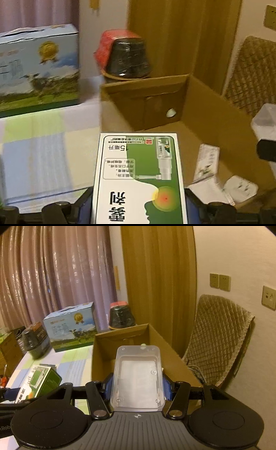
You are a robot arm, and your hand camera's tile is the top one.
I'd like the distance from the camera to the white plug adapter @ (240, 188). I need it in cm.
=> Depth: 38.1 cm.
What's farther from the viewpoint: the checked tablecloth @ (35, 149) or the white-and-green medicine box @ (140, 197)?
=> The checked tablecloth is deeper.
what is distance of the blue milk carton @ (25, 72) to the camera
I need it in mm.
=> 535 mm.
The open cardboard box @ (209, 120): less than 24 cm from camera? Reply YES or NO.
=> NO
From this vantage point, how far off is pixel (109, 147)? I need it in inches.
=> It's about 6.1 in away.
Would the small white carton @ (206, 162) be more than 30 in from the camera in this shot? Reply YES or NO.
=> NO
